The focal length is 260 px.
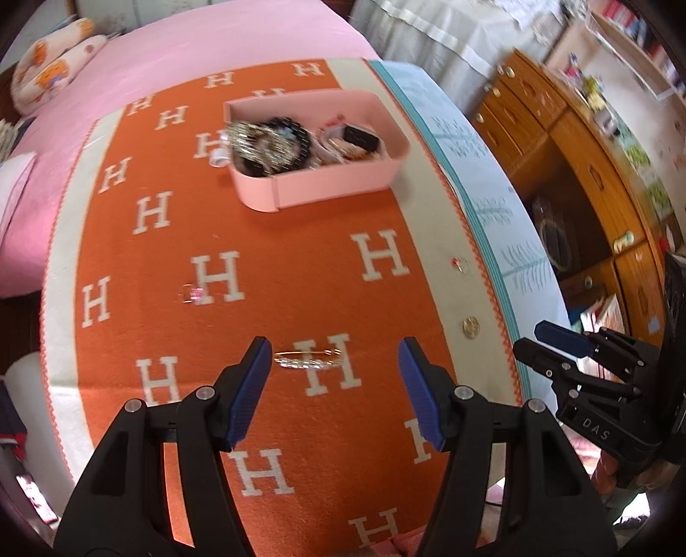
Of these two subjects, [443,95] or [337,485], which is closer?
[337,485]

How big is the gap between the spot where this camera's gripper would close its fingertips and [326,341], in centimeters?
8.3

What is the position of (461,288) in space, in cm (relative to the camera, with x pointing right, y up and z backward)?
(12.4, -1.9, -24.1)

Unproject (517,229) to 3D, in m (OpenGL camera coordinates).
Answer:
(0.237, 0.053, -0.285)

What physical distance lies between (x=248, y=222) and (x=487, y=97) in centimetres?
122.0

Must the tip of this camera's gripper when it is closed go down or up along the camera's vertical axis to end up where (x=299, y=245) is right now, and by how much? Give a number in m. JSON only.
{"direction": "up", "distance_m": 0.056}

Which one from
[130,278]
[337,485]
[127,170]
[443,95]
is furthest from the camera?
[443,95]

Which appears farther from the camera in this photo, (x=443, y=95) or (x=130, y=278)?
(x=443, y=95)

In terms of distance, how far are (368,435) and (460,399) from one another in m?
0.151

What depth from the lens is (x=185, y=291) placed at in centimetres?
20.7

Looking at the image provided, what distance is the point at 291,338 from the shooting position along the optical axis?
20.6 centimetres

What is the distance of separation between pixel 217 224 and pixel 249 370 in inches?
7.16

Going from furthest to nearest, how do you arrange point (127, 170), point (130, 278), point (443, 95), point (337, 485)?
point (443, 95), point (127, 170), point (130, 278), point (337, 485)

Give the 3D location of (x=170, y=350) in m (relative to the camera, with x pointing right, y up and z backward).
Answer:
(-0.143, -0.070, -0.187)

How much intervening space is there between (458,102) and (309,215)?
1280 millimetres

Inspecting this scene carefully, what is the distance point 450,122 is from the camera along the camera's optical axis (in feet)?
1.129

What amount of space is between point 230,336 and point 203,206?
13.5cm

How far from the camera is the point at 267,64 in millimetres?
349

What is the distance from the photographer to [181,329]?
195mm

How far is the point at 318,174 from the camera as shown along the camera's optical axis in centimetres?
21.5

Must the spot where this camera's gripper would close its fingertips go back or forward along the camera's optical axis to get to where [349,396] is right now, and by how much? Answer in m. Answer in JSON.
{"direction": "forward", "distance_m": 0.065}

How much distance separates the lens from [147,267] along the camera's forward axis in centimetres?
20.9

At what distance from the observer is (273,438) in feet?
0.574

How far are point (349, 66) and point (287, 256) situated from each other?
1.244 ft

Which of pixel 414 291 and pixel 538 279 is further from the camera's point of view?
pixel 538 279

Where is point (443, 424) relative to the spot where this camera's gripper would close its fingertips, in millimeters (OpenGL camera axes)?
(31, -10, 69)

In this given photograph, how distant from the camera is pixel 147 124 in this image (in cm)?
27.6
